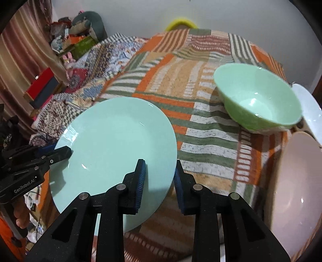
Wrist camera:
<question>The green bowl at (257, 101) is how far from pixel (65, 197)?
A: 22.0 inches
B: 7.3 inches
C: 12.7 inches</question>
<answer>C</answer>
<question>Pixel (75, 55) is how far from pixel (88, 64)?
A: 26.4 inches
B: 37.4 inches
C: 18.6 inches
D: 53.2 inches</question>
<answer>A</answer>
<question>Pixel (124, 118) is how far from pixel (67, 50)?
A: 57.3 inches
B: 117.7 inches
C: 27.9 inches</question>
<answer>A</answer>
<question>Pixel (175, 98) is how far from pixel (70, 106)?
A: 12.8 inches
B: 19.2 inches
C: 8.5 inches
D: 29.0 inches</question>
<answer>B</answer>
<question>Pixel (70, 106) and pixel (124, 118): which one is nearer to the camera?
A: pixel (124, 118)
B: pixel (70, 106)</question>
<answer>A</answer>
